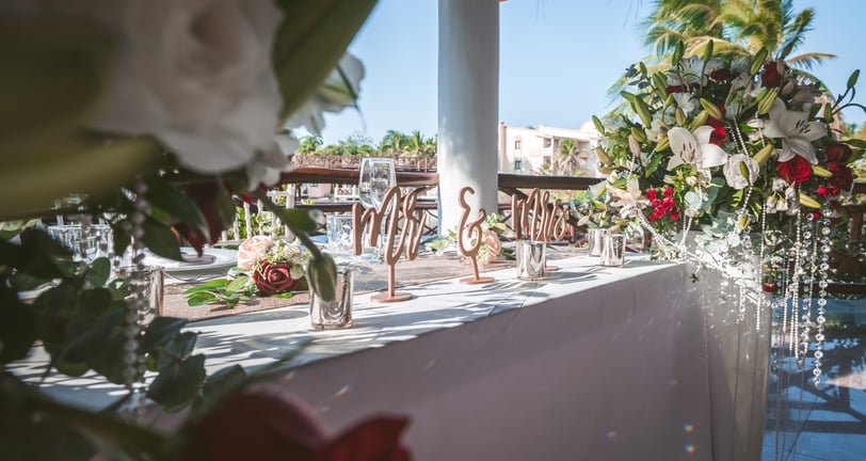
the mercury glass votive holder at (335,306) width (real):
6.8 centimetres
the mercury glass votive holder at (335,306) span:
9.6 centimetres
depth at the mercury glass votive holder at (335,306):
92.0 centimetres
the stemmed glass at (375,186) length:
21.1 centimetres
